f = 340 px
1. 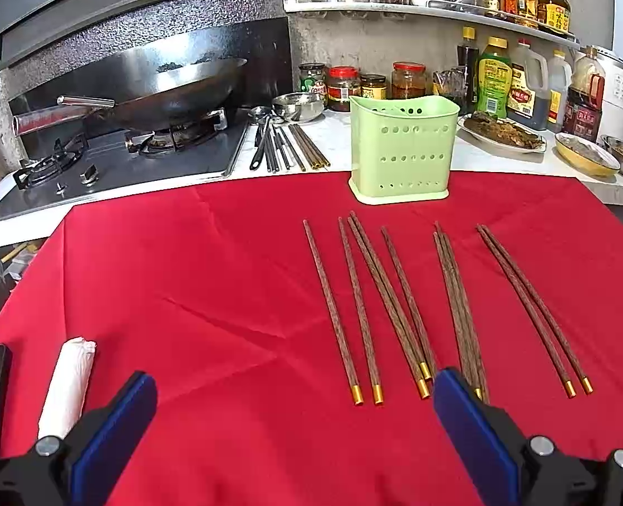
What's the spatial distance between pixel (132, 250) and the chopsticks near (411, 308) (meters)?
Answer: It's about 0.352 m.
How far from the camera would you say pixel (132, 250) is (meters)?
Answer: I'd estimate 0.414 m.
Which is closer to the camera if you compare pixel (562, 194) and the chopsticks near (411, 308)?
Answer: The chopsticks near (411, 308) is closest.
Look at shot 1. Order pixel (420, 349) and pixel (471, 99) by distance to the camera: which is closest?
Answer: The closer one is pixel (420, 349).
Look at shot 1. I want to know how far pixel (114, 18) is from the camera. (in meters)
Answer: It's roughly 0.658 m from the lens.
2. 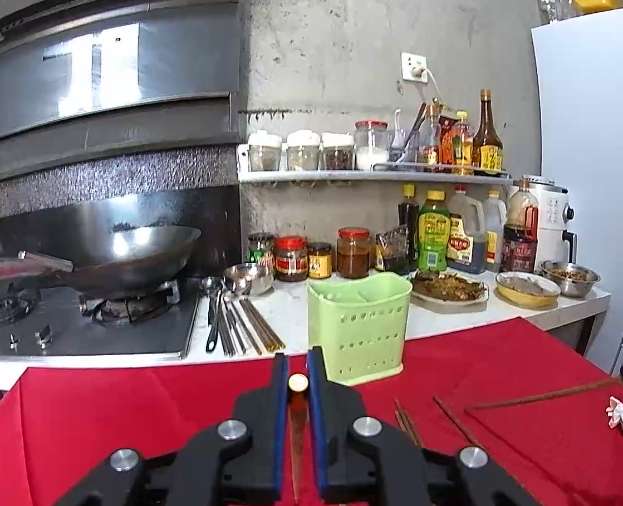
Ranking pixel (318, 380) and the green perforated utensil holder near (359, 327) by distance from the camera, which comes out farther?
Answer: Probably the green perforated utensil holder near (359, 327).
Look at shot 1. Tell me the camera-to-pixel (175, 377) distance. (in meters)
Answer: 0.269 m, roughly.
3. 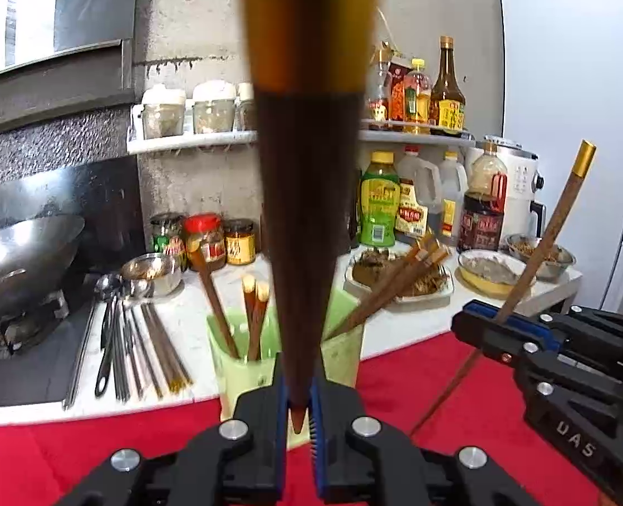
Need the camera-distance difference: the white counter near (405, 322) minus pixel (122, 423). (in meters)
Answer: 0.235 m farther.
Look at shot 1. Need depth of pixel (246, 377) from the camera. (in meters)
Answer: That's 0.270 m.
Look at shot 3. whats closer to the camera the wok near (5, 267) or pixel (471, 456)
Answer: Pixel (471, 456), it seems.
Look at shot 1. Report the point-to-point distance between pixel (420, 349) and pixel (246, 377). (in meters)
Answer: They're about 0.150 m apart.
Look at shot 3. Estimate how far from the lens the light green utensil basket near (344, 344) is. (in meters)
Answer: I'd say 0.300 m.
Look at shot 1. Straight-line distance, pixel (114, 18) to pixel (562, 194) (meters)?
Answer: ~1.124 m
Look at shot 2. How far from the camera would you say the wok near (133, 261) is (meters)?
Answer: The wok near (133, 261) sits about 0.545 m away.
